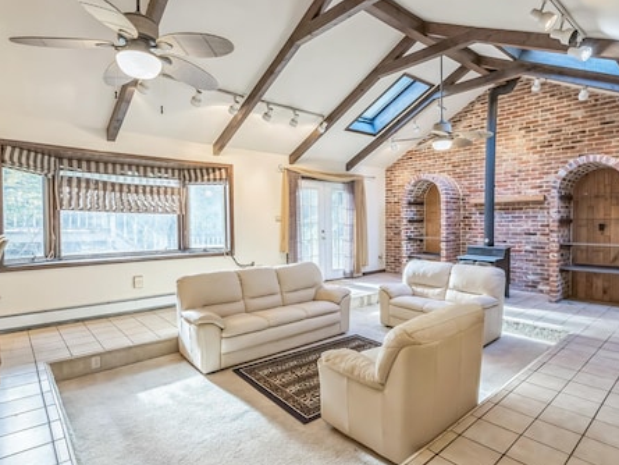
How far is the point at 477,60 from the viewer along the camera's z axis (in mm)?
5217

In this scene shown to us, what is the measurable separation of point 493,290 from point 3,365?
4.81 m

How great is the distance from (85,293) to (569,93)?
7.45 metres

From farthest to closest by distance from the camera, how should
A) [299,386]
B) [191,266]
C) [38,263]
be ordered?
1. [191,266]
2. [38,263]
3. [299,386]

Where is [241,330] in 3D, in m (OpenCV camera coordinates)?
(-0.62, 0.91, 3.60)

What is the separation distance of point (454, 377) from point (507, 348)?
6.91 feet

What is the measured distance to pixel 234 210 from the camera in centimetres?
617

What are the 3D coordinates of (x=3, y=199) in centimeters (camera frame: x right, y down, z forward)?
(-346, -39, 449)

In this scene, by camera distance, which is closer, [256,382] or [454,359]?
[454,359]

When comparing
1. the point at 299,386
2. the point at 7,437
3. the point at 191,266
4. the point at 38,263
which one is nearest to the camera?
the point at 7,437

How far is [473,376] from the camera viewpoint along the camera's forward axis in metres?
2.51

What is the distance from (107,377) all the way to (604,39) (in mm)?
5465

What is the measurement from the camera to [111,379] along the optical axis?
11.6 feet

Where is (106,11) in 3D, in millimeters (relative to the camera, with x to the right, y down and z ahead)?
(-1093, -1201, 2042)

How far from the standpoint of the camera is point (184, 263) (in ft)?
18.9

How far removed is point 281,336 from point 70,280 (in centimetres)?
286

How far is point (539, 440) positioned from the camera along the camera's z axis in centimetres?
213

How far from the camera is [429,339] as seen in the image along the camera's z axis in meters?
2.14

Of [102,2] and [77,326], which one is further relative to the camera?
[77,326]

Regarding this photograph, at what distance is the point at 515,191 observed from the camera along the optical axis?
19.8 feet

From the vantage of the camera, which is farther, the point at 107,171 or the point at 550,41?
the point at 107,171

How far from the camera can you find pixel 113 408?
118 inches

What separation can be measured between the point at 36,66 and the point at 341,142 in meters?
4.51
